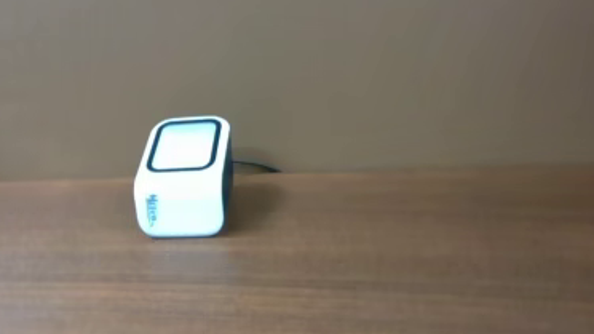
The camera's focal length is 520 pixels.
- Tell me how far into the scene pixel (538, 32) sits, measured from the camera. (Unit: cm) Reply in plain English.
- The depth of pixel (538, 32) is 55.8 cm.
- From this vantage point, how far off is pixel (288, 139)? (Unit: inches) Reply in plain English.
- Relative to the camera, pixel (288, 139) sits at a depth of 24.8 in.
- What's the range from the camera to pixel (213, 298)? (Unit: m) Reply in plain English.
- Pixel (213, 298) is at a depth of 0.420 m.
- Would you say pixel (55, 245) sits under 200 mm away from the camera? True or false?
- false
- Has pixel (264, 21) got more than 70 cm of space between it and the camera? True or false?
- false
